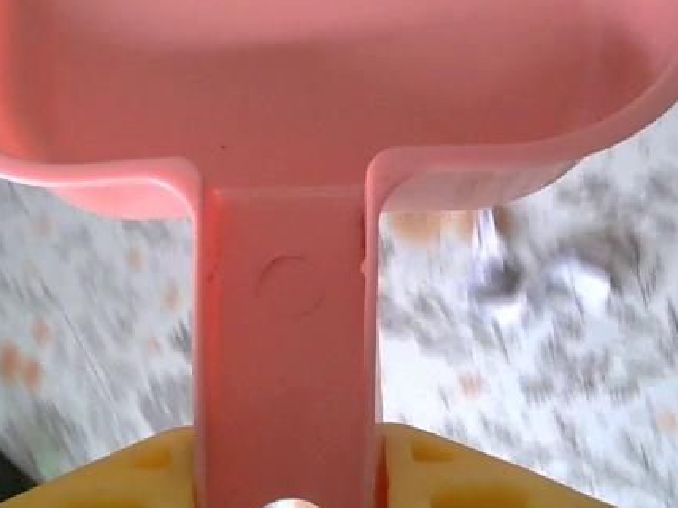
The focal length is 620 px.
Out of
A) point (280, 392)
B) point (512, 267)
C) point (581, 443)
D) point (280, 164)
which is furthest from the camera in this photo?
point (512, 267)

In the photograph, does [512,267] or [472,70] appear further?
[512,267]

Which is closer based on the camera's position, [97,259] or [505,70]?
[505,70]

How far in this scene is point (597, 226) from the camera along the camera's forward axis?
0.352 meters

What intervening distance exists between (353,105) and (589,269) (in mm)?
264

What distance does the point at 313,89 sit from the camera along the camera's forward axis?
0.416 feet

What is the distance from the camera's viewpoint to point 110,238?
0.539 metres

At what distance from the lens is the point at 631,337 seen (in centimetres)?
33.7

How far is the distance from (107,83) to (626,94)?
0.102m

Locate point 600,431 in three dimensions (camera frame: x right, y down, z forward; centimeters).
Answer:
(13.4, 9.1, 33.7)

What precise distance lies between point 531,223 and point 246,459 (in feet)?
1.029

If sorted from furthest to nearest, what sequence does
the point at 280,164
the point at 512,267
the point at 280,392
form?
the point at 512,267
the point at 280,164
the point at 280,392

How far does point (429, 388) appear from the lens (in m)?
0.382

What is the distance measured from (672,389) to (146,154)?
299 mm

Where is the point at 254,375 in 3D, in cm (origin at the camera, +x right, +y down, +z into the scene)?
(-1.2, 1.7, 8.6)

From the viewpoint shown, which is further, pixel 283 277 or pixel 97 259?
pixel 97 259

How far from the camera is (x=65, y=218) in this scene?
1.883 ft

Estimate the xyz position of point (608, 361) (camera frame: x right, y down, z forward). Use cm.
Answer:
(14.0, 5.5, 34.0)

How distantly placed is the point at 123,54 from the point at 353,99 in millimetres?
51

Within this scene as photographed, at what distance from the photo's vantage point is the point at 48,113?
124mm

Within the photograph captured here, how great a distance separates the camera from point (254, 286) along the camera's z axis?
88 mm

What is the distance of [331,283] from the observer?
3.46 inches

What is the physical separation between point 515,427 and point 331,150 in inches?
10.88
